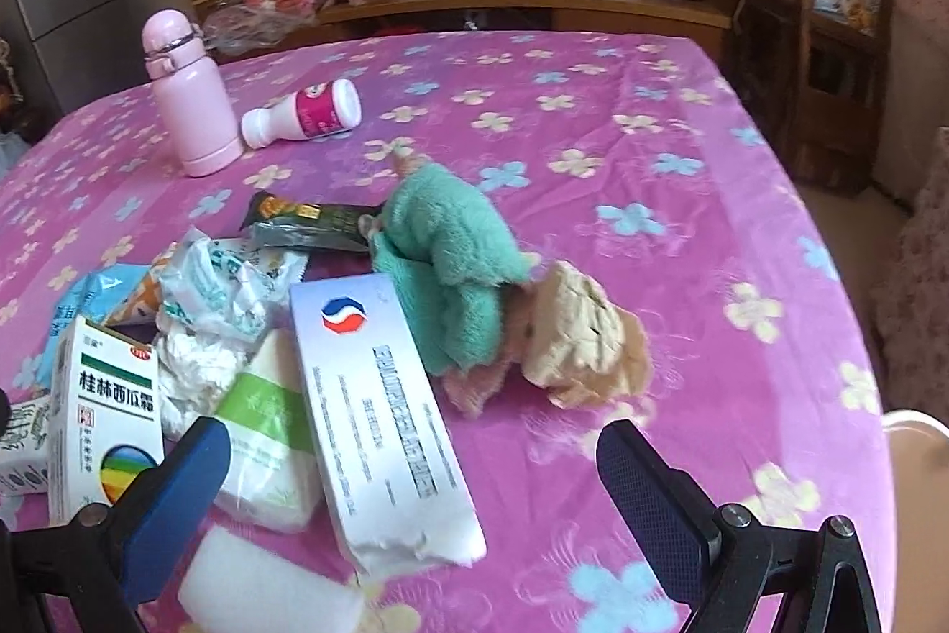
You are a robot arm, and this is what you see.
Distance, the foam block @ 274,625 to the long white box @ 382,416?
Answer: ~84 millimeters.
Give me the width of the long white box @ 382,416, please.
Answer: ~47 millimeters.
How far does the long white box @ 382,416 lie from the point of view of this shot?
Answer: ~154 millimeters.
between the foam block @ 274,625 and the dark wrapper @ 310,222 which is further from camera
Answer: The dark wrapper.
